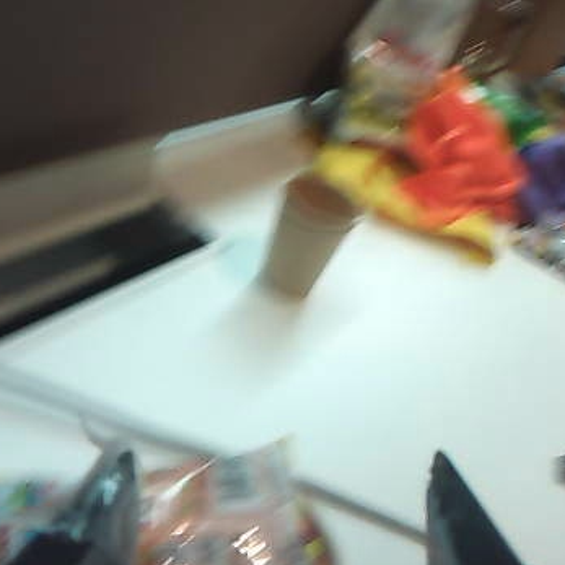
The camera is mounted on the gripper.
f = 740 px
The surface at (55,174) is 0.053 m above the table.
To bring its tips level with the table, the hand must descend 0.367 m.
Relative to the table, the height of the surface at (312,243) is 0.075 m.
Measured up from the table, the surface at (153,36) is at 0.157 m.
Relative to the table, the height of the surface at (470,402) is 0.000 m.
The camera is 0.448 m above the table.
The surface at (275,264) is 0.034 m above the table.
